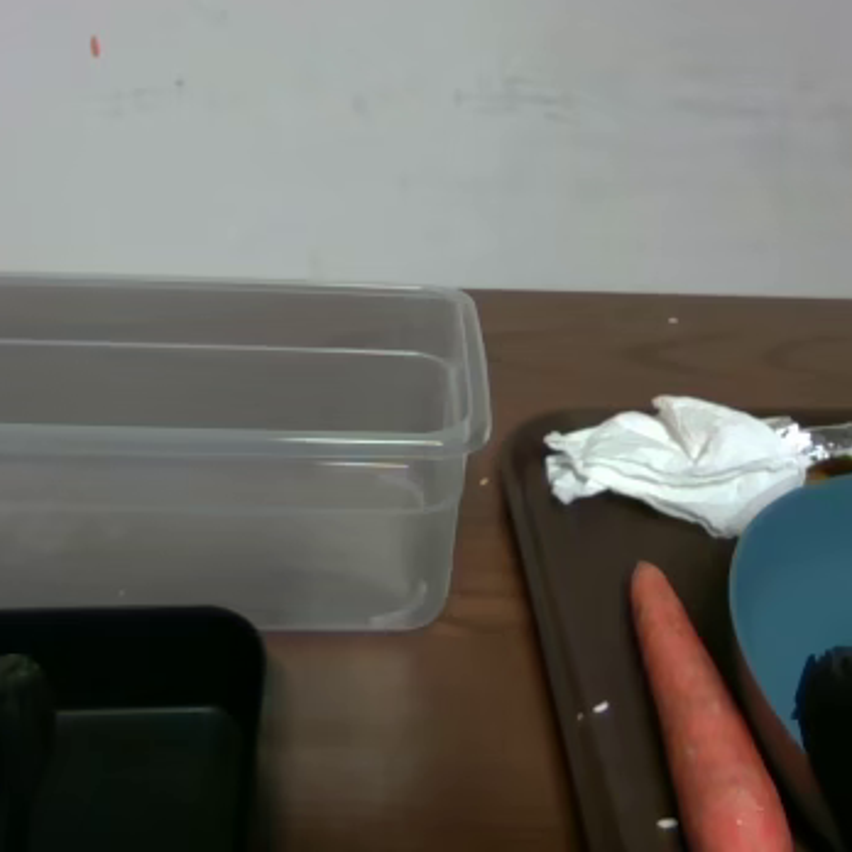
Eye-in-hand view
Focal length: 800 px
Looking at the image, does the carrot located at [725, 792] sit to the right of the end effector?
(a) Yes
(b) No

a

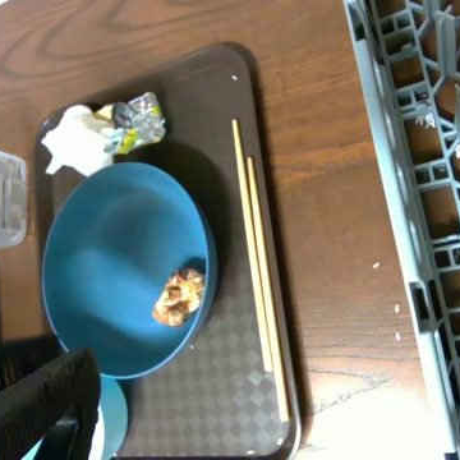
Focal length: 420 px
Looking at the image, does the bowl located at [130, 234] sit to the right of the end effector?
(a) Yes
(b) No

b

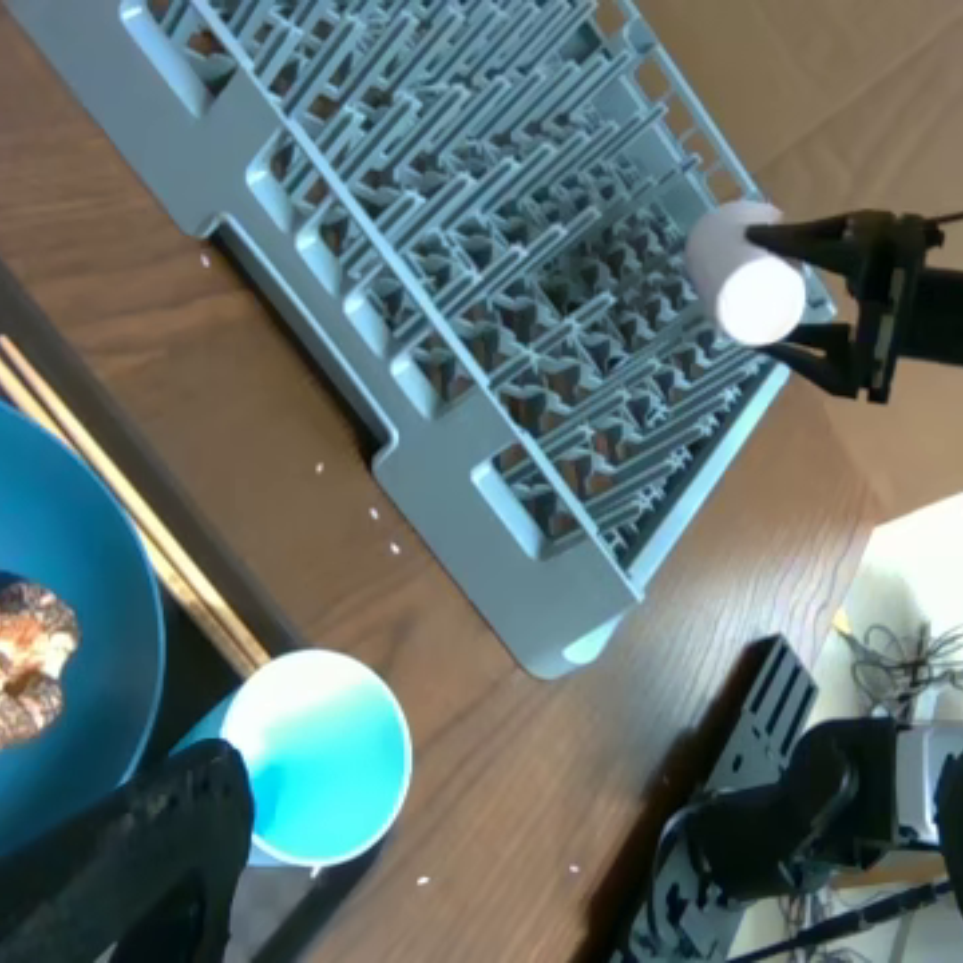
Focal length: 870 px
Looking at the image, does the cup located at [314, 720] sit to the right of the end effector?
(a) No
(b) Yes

a

